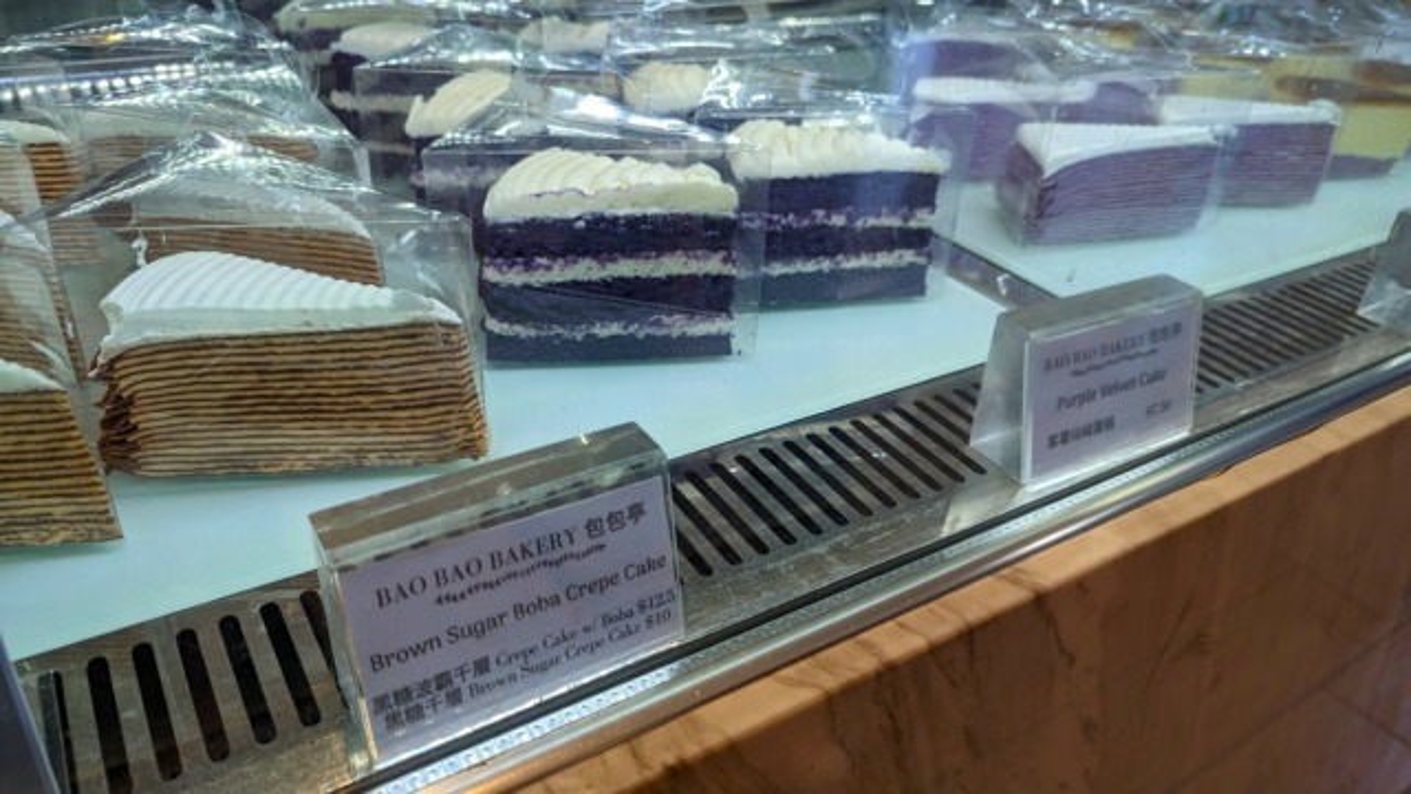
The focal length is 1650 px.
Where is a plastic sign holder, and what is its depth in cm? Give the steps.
Pixel: (497, 587)
Endpoints: (338, 671), (664, 499)
Apparent size = sqrt((664 - 338)^2 + (671 - 499)^2) = 369 px
Real size ≈ 8.7 cm
Distance from the camera = focal length * real size / apparent size = 1650 * 8.7 / 369 = 38.9 cm
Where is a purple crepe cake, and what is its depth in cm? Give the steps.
Pixel: (607, 261)
Endpoints: (483, 261), (735, 259)
Apparent size = sqrt((735 - 483)^2 + (261 - 259)^2) = 252 px
Real size ≈ 8.7 cm
Distance from the camera = focal length * real size / apparent size = 1650 * 8.7 / 252 = 57.0 cm
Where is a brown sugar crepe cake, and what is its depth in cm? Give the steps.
Pixel: (281, 371)
Endpoints: (100, 358), (475, 384)
Apparent size = sqrt((475 - 100)^2 + (384 - 358)^2) = 376 px
Real size ≈ 11.1 cm
Distance from the camera = focal length * real size / apparent size = 1650 * 11.1 / 376 = 48.7 cm
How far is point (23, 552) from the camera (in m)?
0.450
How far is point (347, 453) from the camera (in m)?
0.491
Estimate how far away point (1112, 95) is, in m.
0.733
